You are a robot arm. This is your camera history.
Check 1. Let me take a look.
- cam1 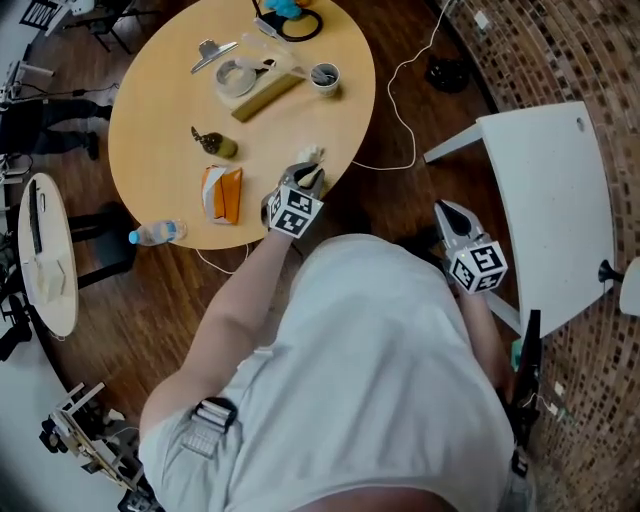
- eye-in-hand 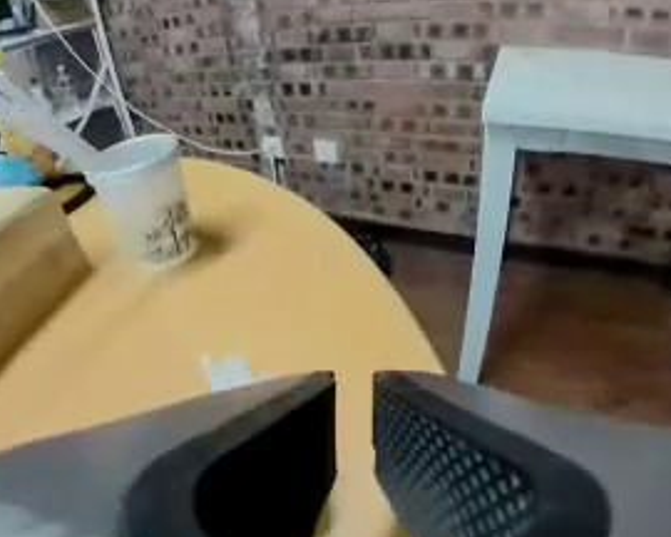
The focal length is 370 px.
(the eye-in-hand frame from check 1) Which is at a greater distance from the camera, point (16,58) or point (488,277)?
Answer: point (16,58)
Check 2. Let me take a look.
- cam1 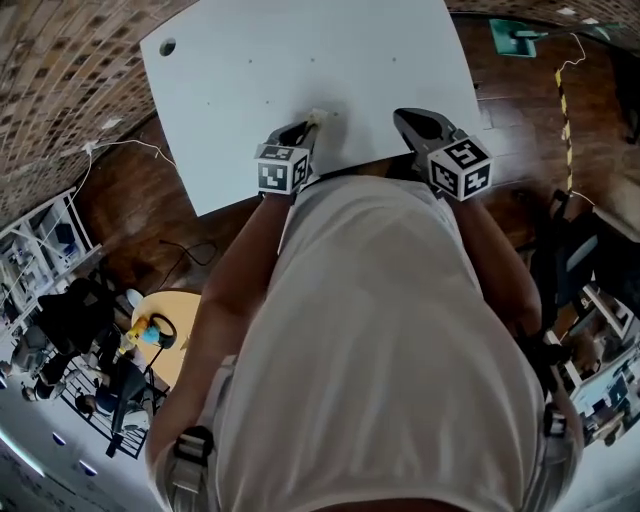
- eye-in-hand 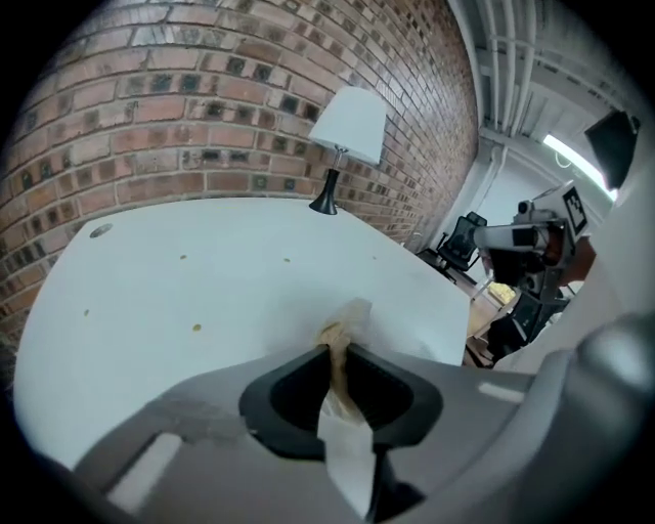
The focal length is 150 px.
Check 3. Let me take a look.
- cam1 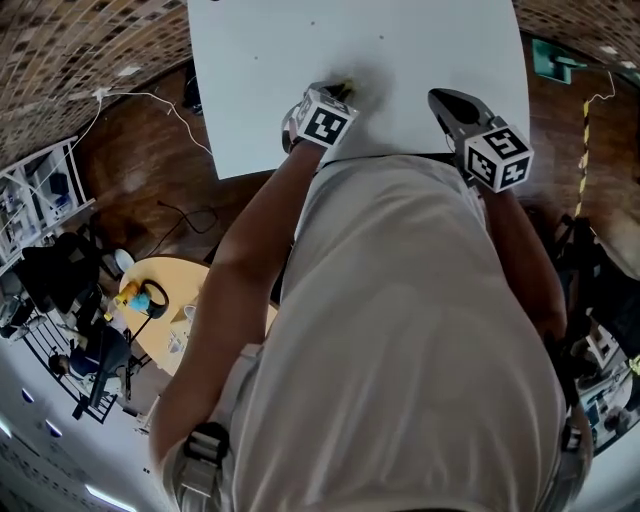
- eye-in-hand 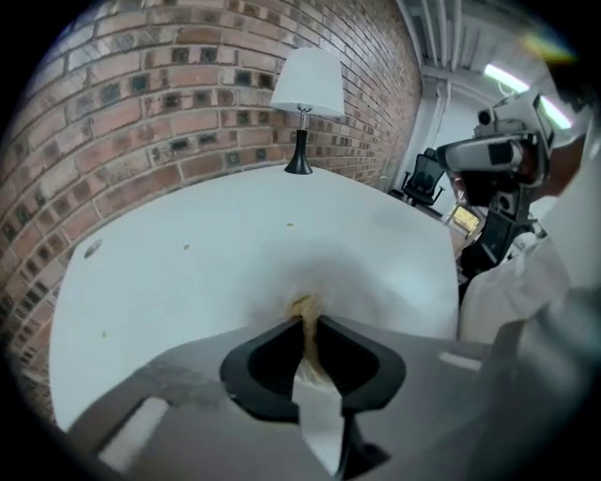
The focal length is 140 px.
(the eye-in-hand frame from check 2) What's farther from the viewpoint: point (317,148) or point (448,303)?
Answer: point (317,148)
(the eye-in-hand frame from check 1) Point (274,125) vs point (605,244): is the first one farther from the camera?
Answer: yes
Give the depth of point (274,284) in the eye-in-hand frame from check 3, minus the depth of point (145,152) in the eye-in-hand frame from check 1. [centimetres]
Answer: -13.0 cm
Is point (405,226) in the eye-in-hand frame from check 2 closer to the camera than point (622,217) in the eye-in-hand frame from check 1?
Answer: no
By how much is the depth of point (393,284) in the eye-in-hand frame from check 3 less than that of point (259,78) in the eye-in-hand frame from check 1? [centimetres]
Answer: 111.0 cm
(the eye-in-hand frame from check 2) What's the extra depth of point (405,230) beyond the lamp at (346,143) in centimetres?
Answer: 113.2 cm
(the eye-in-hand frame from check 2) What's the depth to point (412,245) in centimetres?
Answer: 194.7 cm
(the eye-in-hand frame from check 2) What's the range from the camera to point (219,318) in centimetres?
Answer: 12.9 cm
